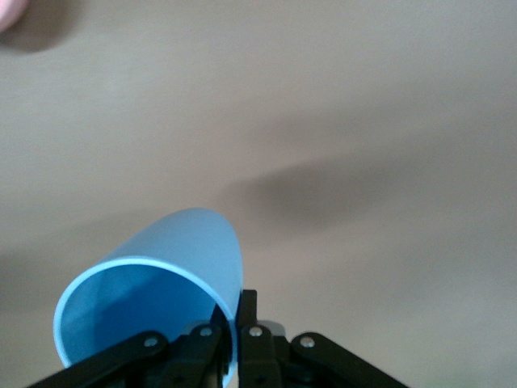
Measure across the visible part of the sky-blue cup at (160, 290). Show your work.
Actual span ≈ 6.8 cm
Edges: (74, 280), (238, 300)
Apparent span = √((238 − 74)² + (300 − 280)²) = 165 px
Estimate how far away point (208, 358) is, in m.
0.100
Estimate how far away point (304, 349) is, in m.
0.105
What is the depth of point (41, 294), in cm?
38.7
